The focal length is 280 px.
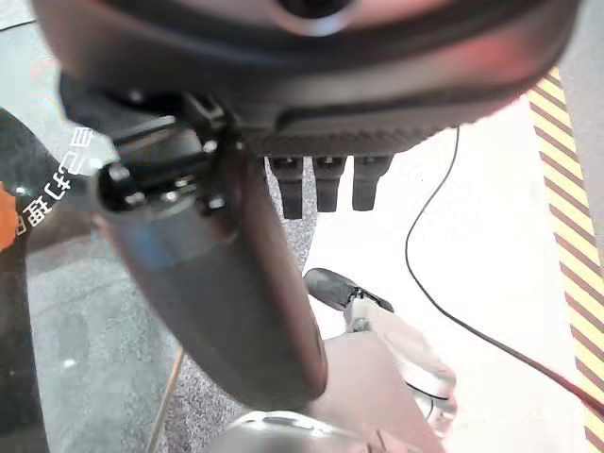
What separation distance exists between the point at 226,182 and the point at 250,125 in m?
0.012

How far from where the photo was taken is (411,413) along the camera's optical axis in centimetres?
16.6

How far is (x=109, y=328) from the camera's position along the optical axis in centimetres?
63.8

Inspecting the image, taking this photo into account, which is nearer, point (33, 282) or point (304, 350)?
point (304, 350)

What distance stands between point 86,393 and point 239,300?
774mm

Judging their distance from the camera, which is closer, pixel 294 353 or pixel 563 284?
pixel 294 353

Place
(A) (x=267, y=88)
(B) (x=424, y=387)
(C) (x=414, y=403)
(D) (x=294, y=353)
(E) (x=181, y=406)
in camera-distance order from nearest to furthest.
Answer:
(A) (x=267, y=88) → (D) (x=294, y=353) → (C) (x=414, y=403) → (B) (x=424, y=387) → (E) (x=181, y=406)

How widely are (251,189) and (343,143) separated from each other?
0.023 metres

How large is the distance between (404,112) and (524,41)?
18 millimetres

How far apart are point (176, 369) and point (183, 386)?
3.7cm

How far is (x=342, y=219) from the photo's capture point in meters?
0.648

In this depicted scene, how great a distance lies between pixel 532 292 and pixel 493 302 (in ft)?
0.280

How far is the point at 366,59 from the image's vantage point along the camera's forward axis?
43mm

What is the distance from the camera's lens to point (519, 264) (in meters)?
0.601

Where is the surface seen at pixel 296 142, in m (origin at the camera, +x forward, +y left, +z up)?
(0.064, 0.001, 0.021)

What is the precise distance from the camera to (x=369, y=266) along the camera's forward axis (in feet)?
2.034

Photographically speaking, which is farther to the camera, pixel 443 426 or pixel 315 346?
pixel 443 426

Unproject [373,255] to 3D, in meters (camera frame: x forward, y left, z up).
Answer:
(0.625, -0.158, -0.043)

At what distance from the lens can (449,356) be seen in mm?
561

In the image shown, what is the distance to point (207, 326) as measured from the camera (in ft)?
0.222

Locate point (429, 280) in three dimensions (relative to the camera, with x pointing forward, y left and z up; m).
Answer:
(0.606, -0.273, -0.096)

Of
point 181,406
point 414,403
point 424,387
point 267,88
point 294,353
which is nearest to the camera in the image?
point 267,88

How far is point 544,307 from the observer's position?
577 mm
